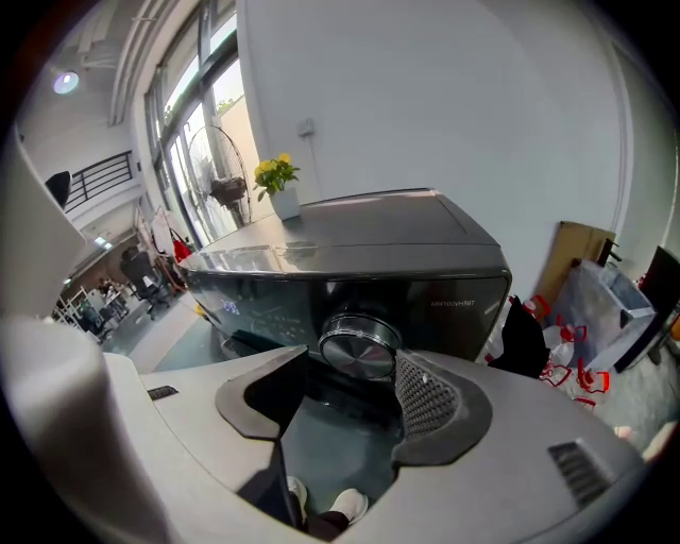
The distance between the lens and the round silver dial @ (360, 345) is 10.2 centimeters.
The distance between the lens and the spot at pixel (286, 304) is 13.3 centimeters.
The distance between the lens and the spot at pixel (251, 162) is 103.9 centimeters.
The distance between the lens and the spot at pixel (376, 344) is 10.0 centimeters.
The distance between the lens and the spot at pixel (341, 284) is 10.5 centimeters.
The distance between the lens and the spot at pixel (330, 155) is 72.5 centimeters.
